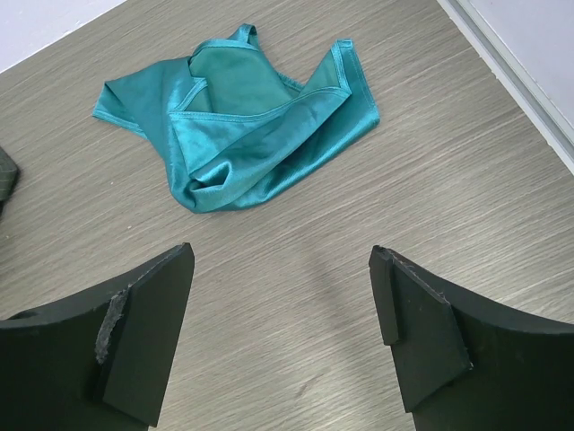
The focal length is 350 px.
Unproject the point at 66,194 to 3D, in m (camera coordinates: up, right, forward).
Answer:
(0.025, -0.272, 0.428)

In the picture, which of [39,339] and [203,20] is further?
[203,20]

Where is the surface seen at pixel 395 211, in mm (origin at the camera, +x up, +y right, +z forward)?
(3, 100, 329)

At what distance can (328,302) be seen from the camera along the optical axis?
321mm

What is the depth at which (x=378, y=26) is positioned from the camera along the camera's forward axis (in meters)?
0.388

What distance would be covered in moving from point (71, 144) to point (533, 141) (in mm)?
520

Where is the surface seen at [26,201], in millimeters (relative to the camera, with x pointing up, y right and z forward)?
(17, -331, 440)

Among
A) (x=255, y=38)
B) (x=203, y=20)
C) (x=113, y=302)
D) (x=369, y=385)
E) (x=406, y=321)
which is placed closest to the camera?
(x=113, y=302)

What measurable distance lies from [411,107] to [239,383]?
1.031 ft

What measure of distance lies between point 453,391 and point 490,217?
27.1 centimetres

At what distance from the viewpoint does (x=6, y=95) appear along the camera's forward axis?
1.654 ft

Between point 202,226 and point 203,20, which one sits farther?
point 203,20

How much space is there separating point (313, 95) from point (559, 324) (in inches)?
12.52

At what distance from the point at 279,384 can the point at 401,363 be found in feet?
0.737

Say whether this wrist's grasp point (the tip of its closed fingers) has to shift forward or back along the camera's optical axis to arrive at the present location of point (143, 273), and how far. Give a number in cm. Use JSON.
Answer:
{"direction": "back", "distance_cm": 4.1}

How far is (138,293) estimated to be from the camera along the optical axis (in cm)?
9.8

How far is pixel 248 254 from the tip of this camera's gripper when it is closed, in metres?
0.206

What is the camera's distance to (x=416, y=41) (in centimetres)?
37.1

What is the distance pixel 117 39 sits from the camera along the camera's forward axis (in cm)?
48.3

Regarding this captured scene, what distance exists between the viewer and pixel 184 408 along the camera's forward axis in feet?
1.070

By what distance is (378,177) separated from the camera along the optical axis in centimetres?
34.1

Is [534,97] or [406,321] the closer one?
[406,321]

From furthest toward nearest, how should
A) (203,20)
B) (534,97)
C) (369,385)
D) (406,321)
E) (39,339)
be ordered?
(203,20)
(534,97)
(369,385)
(406,321)
(39,339)

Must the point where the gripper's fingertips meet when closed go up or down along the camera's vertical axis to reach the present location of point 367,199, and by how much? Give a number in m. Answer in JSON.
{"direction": "up", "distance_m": 0.033}

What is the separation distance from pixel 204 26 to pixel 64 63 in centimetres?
21.8

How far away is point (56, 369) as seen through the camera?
64mm

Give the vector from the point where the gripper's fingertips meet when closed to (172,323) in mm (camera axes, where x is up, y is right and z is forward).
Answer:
(-21, -39, -22)
